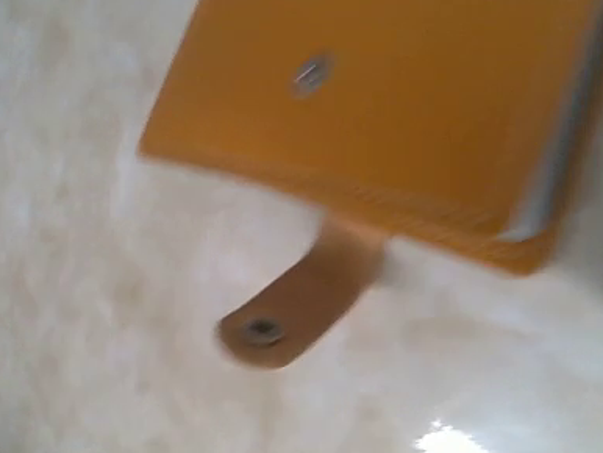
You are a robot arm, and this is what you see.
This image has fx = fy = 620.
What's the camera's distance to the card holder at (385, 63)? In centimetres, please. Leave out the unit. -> 12.5
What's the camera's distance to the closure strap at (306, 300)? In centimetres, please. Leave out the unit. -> 15.5
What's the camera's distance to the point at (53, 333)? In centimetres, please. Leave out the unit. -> 28.6
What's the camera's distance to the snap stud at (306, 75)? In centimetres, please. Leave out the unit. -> 13.7
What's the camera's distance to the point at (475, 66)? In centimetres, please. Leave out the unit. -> 11.4
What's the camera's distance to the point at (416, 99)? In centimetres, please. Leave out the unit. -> 11.9
